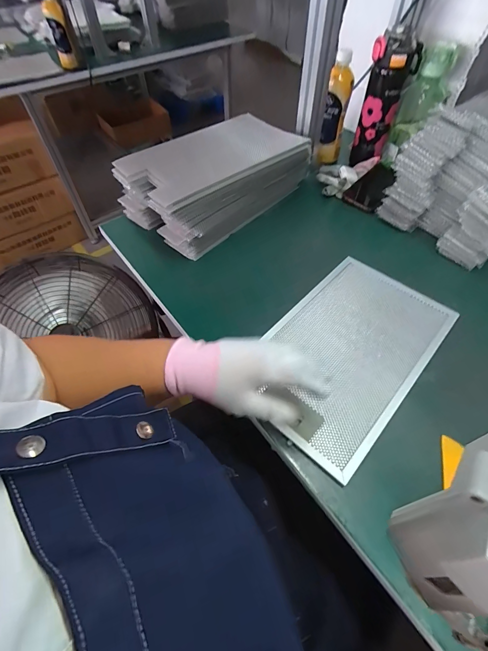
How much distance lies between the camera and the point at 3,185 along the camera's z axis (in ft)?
4.433

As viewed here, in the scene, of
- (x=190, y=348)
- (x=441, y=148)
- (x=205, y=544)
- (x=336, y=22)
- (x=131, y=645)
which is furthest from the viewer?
(x=336, y=22)

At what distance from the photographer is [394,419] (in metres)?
0.427

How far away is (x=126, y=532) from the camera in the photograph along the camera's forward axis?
18.9 cm

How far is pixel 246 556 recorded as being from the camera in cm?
23.3

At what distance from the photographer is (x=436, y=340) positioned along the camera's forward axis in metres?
0.492

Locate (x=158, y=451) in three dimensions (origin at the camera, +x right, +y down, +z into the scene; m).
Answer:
(-0.064, 0.095, 0.245)

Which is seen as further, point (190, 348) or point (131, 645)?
point (190, 348)

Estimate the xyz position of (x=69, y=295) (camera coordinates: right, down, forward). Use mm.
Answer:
(-462, -80, 863)

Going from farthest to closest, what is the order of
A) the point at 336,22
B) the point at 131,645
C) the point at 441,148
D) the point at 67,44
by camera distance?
the point at 67,44 > the point at 336,22 > the point at 441,148 > the point at 131,645

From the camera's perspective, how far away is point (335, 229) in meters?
0.726

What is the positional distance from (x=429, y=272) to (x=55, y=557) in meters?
0.675

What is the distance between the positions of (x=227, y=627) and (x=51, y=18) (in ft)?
4.956

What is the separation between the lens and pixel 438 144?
0.522m

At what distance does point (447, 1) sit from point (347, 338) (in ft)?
2.335

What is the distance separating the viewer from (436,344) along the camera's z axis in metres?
0.490

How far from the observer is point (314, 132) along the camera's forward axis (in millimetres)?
722

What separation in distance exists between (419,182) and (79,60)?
51.15 inches

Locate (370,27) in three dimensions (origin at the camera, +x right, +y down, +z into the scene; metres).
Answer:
(0.336, -0.790, 0.864)

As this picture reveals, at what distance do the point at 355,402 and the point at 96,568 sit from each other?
354 millimetres

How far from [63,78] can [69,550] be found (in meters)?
1.571

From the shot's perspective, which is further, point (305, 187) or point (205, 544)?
point (305, 187)

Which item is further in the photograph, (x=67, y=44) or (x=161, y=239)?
(x=67, y=44)
